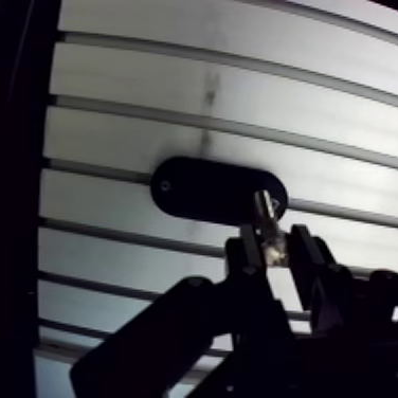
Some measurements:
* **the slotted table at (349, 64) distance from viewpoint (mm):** 285
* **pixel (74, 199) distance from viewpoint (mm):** 312
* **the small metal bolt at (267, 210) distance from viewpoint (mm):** 187
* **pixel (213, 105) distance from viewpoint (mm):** 294
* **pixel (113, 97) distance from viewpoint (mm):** 291
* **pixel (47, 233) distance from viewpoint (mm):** 320
